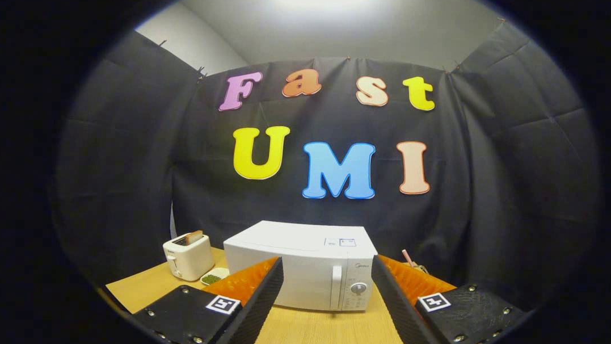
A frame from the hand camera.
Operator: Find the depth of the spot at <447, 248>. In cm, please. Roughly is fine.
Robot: The camera is 63 cm from the spot at <447, 248>.
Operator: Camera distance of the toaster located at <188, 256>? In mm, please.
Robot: Around 499 mm.
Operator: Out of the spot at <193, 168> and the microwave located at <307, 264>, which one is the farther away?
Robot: It would be the spot at <193, 168>.
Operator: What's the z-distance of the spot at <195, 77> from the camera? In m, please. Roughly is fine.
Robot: Looks like 1.07 m.
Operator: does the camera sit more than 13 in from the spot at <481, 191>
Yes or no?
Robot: yes
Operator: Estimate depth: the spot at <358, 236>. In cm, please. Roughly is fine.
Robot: The depth is 50 cm.
